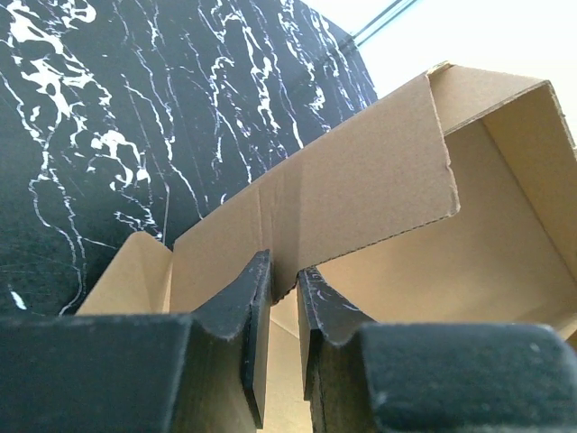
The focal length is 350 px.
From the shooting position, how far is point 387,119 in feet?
0.428

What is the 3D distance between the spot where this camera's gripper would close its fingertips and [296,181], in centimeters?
3.6

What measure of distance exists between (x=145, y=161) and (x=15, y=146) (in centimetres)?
7.6

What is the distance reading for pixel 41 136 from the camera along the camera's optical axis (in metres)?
0.205

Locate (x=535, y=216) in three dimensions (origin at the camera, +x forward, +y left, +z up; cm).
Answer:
(23.0, -16.2, 0.2)

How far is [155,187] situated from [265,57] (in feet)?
0.869

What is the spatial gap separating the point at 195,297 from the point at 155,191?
98mm

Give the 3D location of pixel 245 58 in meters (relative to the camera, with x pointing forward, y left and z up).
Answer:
(0.400, 0.051, 0.185)

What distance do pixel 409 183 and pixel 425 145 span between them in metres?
0.014

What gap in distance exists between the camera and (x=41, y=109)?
21.1 cm

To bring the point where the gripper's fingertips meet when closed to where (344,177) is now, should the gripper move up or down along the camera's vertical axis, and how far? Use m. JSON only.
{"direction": "up", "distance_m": 0.035}

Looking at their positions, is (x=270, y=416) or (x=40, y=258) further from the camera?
(x=270, y=416)

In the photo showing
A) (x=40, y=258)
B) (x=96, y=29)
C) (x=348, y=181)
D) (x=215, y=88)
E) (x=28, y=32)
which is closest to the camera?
(x=348, y=181)

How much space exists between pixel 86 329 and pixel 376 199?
0.101 meters

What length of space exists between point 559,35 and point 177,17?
0.625m

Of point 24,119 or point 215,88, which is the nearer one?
point 24,119

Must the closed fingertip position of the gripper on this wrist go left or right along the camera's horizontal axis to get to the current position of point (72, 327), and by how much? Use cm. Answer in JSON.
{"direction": "left", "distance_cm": 1.9}

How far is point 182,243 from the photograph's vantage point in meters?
0.223

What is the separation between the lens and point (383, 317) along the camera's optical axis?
27.2 centimetres

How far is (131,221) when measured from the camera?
226 mm

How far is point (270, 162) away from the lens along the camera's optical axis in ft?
1.181

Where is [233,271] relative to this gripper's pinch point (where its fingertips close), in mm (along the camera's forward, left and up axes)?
(17, 25, -5)

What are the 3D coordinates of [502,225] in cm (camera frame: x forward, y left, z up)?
(23.8, -14.5, -0.4)

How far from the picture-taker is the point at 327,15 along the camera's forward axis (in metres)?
0.671

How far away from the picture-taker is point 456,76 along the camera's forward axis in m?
0.149

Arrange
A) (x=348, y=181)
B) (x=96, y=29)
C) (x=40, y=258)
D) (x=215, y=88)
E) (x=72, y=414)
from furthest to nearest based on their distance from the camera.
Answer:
(x=215, y=88)
(x=96, y=29)
(x=40, y=258)
(x=348, y=181)
(x=72, y=414)

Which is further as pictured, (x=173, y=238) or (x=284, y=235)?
(x=173, y=238)
